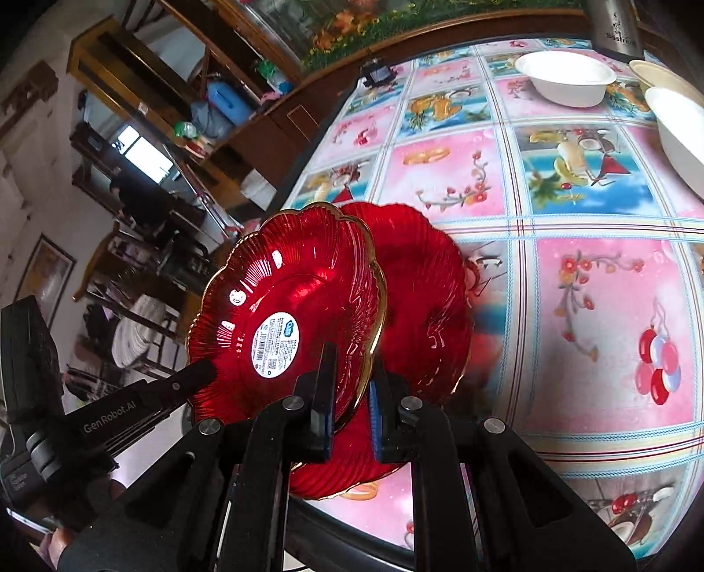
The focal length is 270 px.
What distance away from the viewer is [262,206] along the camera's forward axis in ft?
6.30

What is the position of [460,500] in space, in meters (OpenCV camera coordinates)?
(0.024, 0.046, 0.041)

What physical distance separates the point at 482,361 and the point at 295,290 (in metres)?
0.13

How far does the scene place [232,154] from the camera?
5.904ft

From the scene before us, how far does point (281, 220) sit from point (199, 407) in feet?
0.46

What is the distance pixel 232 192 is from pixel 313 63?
1.28 meters

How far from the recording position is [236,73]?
1.08 m

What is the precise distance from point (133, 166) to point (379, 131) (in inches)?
149.32

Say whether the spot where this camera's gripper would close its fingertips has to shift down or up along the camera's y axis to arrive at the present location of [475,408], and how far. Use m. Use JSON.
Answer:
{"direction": "down", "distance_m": 0.031}

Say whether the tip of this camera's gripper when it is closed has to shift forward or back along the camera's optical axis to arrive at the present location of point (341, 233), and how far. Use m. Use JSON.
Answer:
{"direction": "forward", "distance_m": 0.021}

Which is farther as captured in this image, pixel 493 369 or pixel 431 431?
pixel 493 369

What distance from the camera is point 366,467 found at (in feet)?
0.33

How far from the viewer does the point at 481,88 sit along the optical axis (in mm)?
272

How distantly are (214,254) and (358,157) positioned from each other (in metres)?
0.99

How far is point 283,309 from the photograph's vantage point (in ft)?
0.58

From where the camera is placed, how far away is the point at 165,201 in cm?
276.1

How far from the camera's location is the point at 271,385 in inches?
6.04

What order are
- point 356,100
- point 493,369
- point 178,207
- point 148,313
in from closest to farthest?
point 493,369
point 356,100
point 148,313
point 178,207

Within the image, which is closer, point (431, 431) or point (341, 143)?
point (431, 431)

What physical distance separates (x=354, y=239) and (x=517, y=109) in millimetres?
275

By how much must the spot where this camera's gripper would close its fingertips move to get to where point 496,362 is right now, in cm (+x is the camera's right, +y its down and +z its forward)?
(8.4, 0.6, 0.7)

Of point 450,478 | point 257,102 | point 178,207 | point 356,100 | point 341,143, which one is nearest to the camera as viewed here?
point 450,478

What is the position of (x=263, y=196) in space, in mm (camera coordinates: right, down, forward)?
(-629, -671, 1837)

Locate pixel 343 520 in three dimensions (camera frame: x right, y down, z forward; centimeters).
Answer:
(-0.4, 15.0, 12.8)

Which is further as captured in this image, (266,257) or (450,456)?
(266,257)

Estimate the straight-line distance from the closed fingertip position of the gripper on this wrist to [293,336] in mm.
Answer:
48

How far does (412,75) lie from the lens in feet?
1.32
